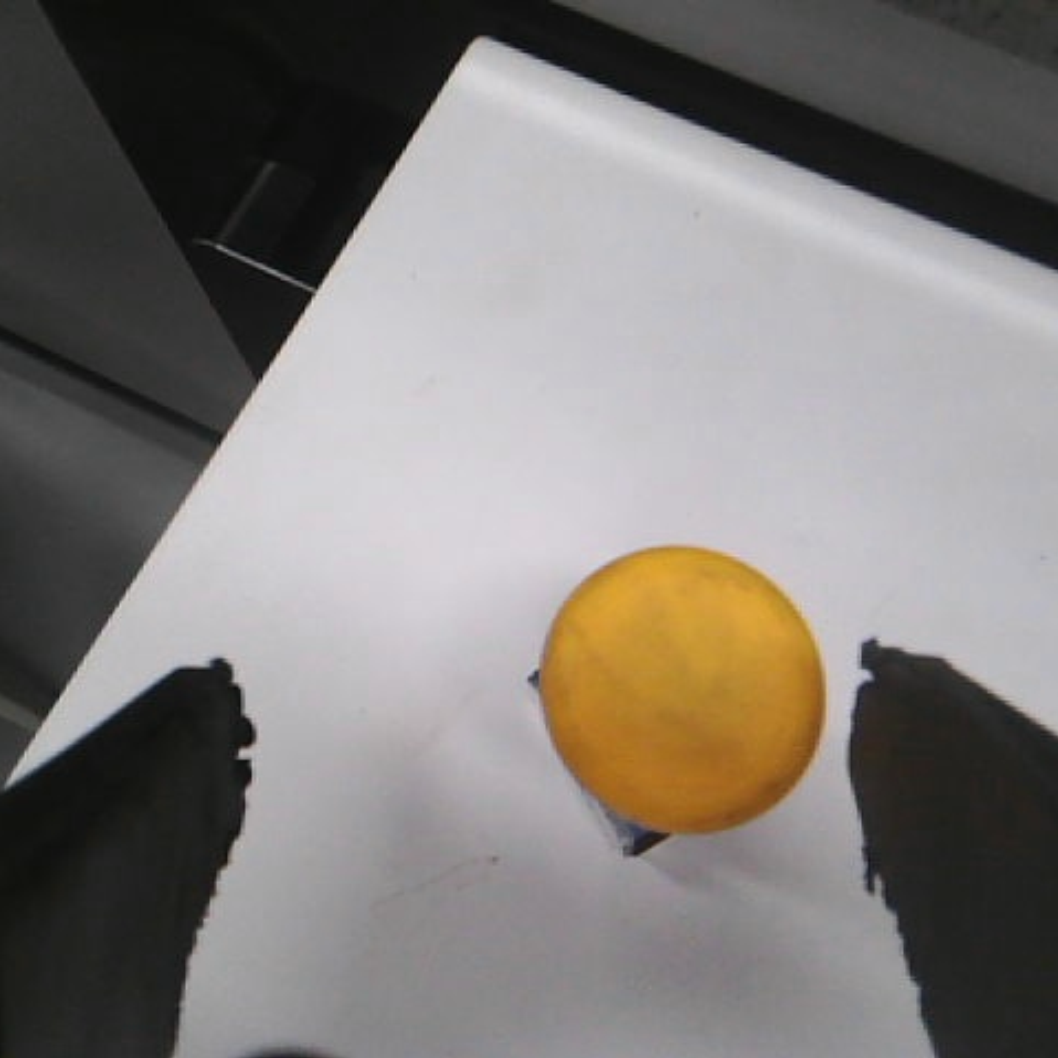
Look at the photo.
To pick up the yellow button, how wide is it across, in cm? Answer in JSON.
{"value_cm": 3.8}

